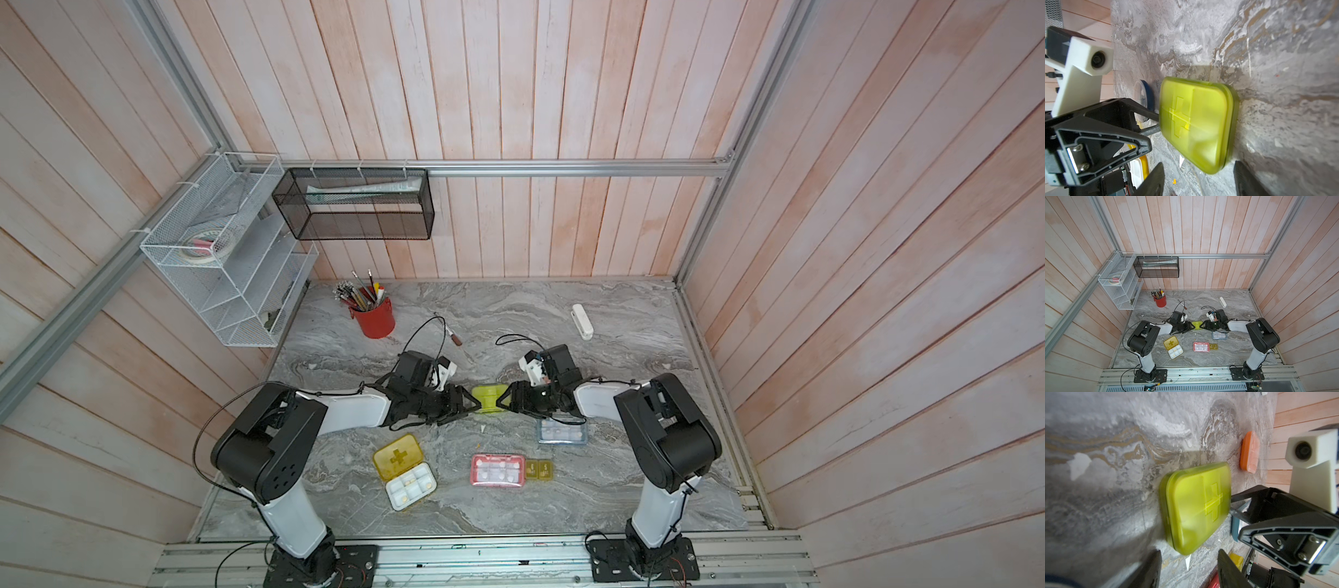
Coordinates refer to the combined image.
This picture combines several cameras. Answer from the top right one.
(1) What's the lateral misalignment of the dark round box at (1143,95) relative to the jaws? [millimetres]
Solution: left 102 millimetres
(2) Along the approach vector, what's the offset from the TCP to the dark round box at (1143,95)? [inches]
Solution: roughly 4.9 inches
